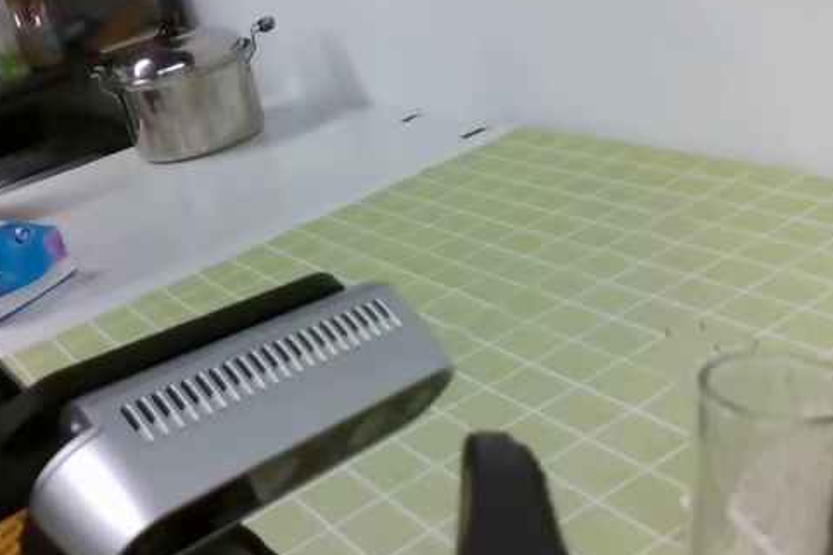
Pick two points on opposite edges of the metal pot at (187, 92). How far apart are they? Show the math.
Real size: about 18.1 cm
Edges: (182, 31), (197, 156)
Size in the image = sqrt((197 - 182)^2 + (156 - 31)^2) = 126 px
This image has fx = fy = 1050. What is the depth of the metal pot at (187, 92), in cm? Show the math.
Distance = focal length * real size / size in the image = 1050 * 18.1 / 126 = 150.8 cm
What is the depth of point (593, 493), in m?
0.58
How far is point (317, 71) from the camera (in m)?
1.63
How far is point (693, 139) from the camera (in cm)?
101.9
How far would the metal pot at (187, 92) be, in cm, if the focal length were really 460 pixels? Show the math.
Distance = focal length * real size / size in the image = 460 * 18.1 / 126 = 66.1 cm
